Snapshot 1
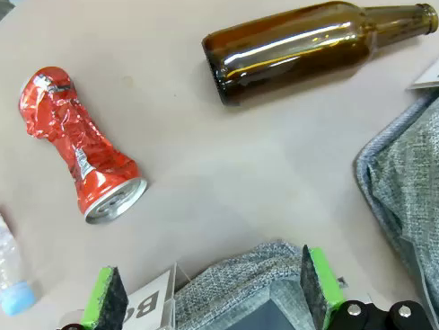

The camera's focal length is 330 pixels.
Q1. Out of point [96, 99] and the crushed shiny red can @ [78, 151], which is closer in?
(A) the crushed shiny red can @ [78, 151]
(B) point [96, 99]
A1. A

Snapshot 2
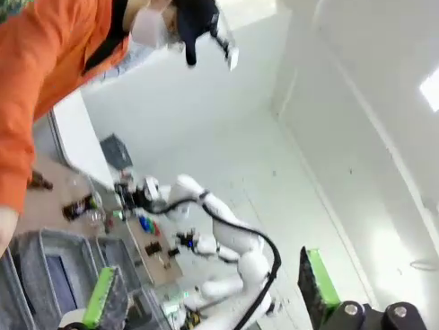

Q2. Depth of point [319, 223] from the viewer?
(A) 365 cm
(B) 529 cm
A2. A

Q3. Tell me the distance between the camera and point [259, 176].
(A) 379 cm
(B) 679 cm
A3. A

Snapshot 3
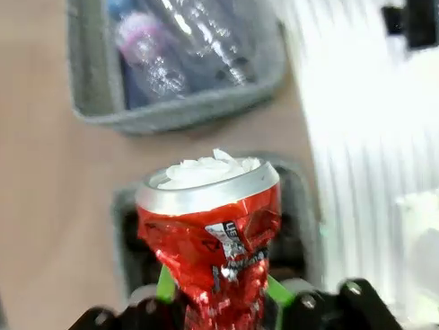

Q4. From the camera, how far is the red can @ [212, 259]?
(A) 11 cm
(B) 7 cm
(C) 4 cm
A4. A

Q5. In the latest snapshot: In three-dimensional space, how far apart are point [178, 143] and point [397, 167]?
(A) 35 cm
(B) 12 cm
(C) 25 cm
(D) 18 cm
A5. A

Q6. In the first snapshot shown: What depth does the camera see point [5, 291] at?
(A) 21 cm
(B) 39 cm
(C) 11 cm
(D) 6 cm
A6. A

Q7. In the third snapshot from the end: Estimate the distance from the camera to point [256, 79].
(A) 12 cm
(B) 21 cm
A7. B

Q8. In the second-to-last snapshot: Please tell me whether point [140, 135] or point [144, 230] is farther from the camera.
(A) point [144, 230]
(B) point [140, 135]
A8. B

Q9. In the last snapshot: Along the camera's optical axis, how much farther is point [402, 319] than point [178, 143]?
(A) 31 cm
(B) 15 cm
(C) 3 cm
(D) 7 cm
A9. D

